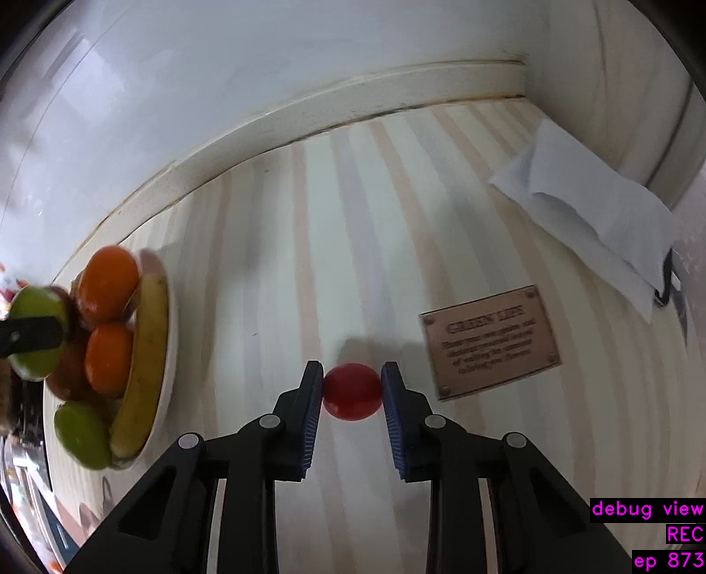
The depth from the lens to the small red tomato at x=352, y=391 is 11.8 cm.
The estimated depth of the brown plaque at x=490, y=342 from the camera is 13.1 cm.
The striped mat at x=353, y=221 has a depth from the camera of 18.2 cm.
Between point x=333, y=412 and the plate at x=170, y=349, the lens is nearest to point x=333, y=412.
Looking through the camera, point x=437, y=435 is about 7.2 cm away.
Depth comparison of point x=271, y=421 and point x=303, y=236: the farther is point x=303, y=236.
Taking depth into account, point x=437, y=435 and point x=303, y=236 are 15.7 cm apart.
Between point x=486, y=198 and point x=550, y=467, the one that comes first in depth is point x=550, y=467.
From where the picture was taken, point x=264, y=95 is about 19.9 cm away.
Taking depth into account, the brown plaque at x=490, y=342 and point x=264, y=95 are 27.9 cm apart.
